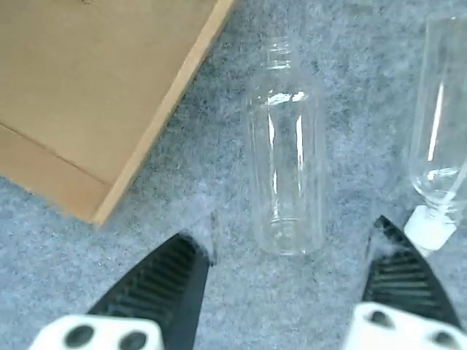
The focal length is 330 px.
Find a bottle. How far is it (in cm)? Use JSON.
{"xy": [284, 118], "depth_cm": 18.9}
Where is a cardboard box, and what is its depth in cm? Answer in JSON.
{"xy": [96, 72], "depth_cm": 18.5}
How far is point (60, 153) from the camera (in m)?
0.201
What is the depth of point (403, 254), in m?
0.099
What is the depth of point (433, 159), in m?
0.192
